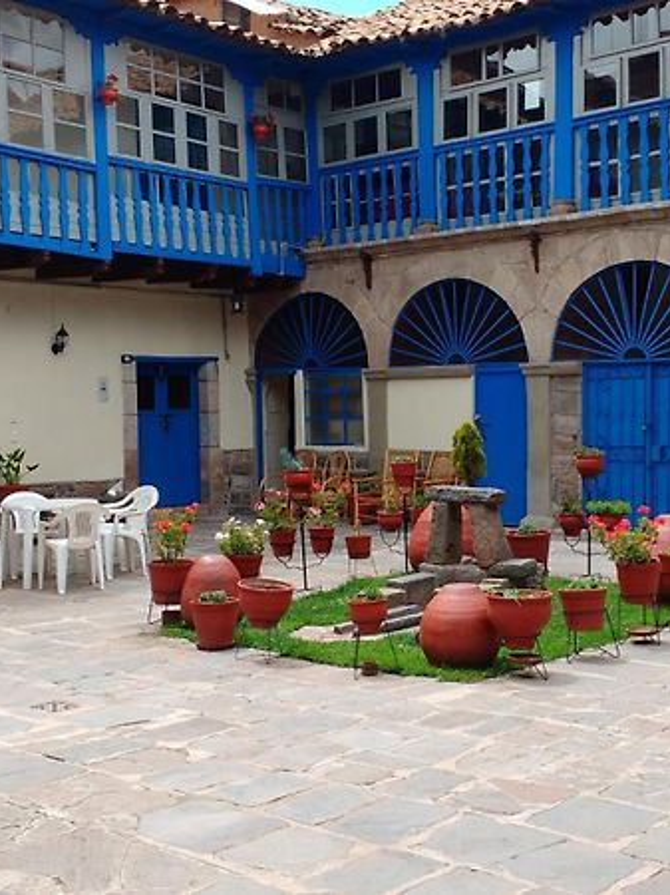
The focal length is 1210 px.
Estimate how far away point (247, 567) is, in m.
8.398
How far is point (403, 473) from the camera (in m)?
11.102
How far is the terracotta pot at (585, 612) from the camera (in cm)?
696.5
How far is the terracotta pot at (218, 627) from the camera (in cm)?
737.1
